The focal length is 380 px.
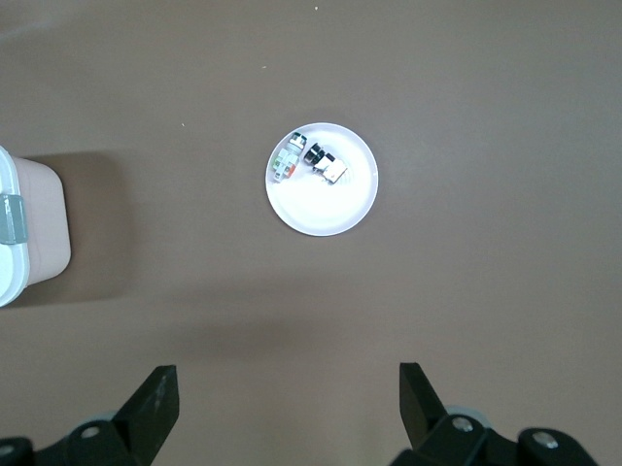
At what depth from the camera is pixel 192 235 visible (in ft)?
2.114

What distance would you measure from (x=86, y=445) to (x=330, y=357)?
58.1cm

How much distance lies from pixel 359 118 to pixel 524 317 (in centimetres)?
43.9

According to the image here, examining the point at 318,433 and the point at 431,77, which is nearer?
the point at 431,77

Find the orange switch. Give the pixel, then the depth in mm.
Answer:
[325, 162], 618 mm

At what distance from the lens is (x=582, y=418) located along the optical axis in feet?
2.109

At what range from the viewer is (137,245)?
2.128ft

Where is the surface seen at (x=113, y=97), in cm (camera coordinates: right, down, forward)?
(-34.0, -23.4, 63.5)

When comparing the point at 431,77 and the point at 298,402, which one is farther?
the point at 298,402

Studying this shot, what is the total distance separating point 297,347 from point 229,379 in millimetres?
134

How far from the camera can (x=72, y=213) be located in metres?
0.649

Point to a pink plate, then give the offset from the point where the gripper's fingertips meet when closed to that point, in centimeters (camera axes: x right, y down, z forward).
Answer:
(321, 208), offset (2.4, -10.4, 46.6)

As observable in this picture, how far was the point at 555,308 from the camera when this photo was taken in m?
0.633

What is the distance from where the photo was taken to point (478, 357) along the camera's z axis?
0.642 meters

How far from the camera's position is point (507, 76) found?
613 mm

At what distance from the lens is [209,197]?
0.640m

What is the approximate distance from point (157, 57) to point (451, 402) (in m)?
0.774

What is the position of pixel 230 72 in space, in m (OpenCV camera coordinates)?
(-0.138, -0.272, 0.627)

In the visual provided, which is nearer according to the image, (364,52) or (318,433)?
(364,52)
